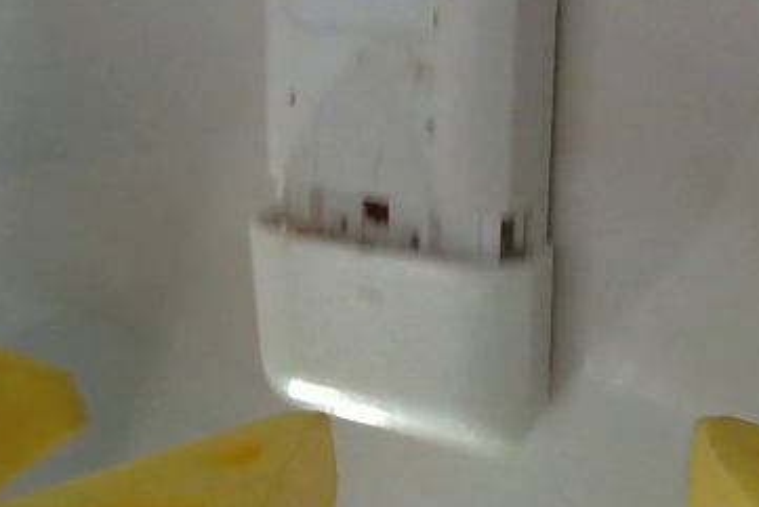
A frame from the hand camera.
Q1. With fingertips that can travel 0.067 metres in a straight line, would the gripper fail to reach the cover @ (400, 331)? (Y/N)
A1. N

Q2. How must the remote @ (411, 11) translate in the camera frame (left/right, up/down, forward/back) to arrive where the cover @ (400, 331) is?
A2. left by 0.003 metres, down by 0.050 metres, forward by 0.011 metres

